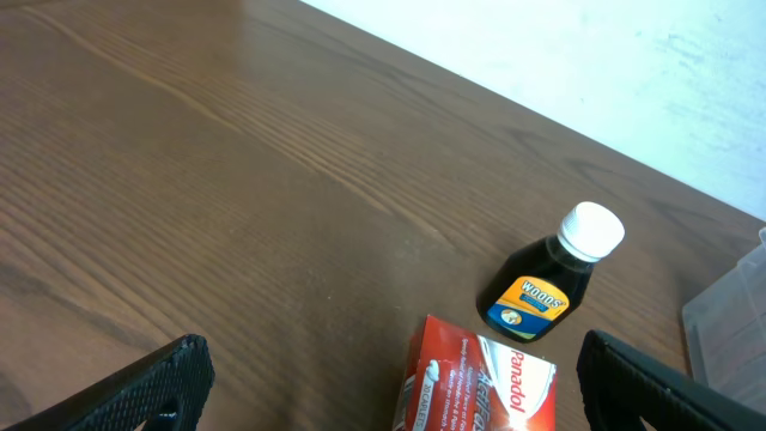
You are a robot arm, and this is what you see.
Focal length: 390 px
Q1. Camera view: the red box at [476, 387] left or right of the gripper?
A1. Right.

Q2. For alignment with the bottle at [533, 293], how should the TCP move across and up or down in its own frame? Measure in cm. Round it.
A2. Right by 9 cm / down by 8 cm.

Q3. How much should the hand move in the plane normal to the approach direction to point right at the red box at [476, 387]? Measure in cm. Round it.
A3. Right by 5 cm / down by 11 cm.

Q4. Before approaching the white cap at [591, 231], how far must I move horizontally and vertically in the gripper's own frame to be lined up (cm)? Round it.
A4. Right by 11 cm / down by 3 cm.

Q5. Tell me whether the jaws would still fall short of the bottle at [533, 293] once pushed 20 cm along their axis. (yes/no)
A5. No.

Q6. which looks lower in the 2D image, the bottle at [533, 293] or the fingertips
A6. The fingertips.

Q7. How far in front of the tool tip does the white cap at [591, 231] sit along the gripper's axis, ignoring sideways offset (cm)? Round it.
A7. 12 cm.

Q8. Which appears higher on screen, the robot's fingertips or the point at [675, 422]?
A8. The robot's fingertips.

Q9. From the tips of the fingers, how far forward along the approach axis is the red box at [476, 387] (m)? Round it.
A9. 0.08 m.

